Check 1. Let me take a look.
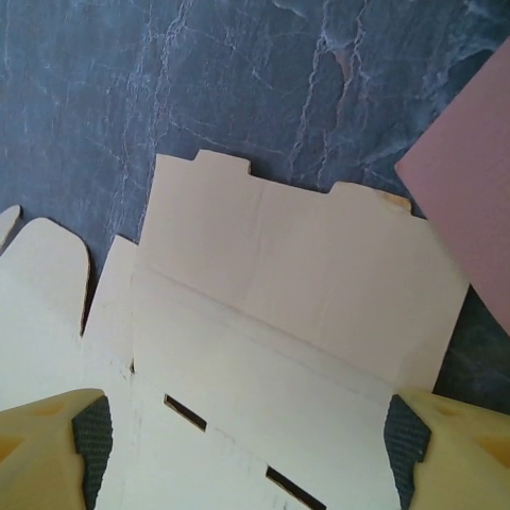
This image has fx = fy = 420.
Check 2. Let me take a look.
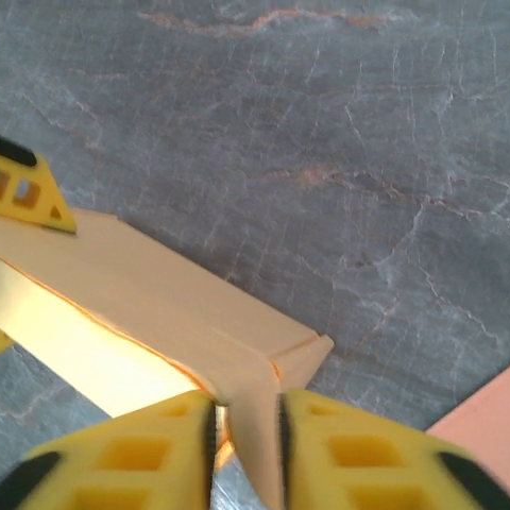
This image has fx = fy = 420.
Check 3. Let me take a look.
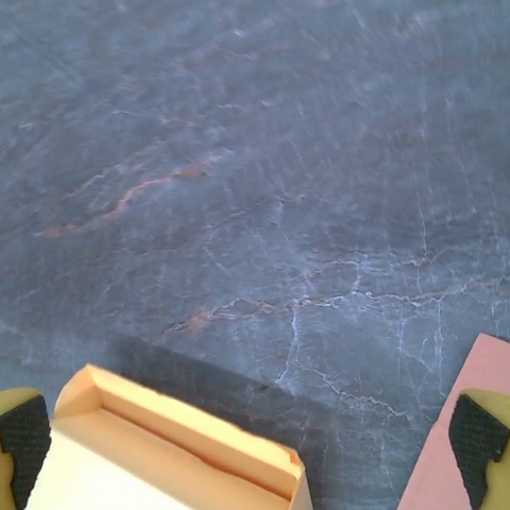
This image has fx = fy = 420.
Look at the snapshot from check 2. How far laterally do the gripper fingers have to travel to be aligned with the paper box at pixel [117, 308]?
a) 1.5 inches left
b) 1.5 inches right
a)
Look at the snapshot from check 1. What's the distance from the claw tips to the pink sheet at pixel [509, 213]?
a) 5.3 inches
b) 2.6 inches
b)
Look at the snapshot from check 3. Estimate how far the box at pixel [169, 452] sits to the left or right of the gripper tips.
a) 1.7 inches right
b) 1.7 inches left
b)
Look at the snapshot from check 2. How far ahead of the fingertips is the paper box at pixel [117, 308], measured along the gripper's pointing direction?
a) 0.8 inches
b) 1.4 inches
b)
